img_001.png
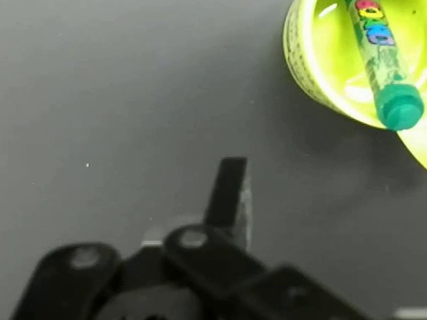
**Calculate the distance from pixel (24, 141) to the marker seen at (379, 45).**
20.2 centimetres

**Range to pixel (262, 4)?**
33.8 centimetres

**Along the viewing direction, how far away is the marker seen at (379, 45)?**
26.0 centimetres

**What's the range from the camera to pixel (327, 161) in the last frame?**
35.1 centimetres

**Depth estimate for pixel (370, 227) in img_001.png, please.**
35.7 centimetres

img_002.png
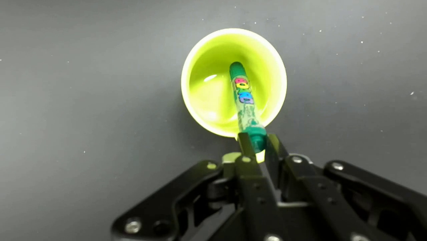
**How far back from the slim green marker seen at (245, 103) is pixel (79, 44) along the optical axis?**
7.3 centimetres

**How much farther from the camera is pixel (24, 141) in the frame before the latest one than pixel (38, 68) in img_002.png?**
8.3 centimetres

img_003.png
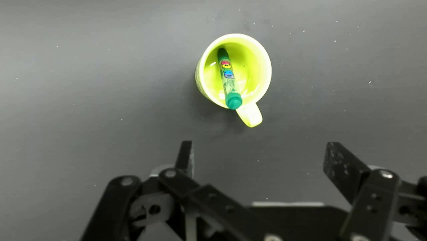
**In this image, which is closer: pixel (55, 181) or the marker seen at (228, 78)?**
The marker seen at (228, 78)

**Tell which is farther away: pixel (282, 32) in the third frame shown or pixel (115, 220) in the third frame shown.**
Pixel (282, 32) in the third frame shown

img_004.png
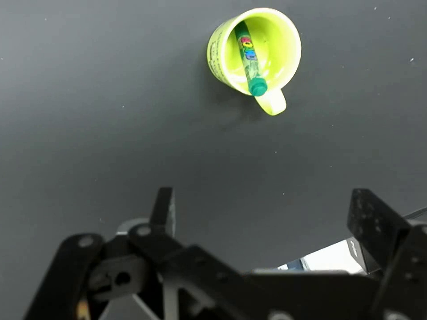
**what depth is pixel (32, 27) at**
37.8 centimetres

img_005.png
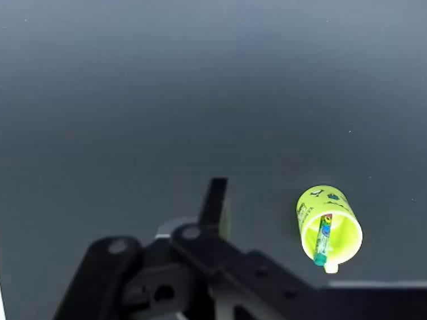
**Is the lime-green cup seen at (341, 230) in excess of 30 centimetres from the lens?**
Yes

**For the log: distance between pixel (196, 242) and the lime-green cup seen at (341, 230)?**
54.5 centimetres

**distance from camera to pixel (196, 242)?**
11.4 centimetres

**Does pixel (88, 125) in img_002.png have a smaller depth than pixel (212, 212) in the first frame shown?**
No

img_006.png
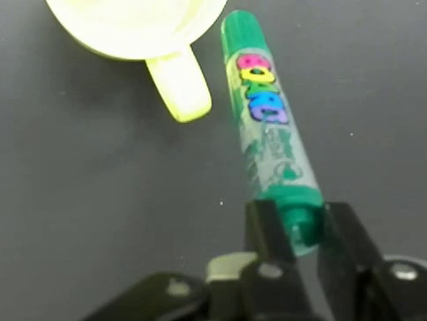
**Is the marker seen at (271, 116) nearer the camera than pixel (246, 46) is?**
Yes

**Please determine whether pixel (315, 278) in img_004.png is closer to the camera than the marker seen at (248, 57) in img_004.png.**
Yes

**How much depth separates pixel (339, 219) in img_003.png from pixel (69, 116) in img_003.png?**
26.9 centimetres

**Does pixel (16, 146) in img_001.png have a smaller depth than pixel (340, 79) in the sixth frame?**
Yes

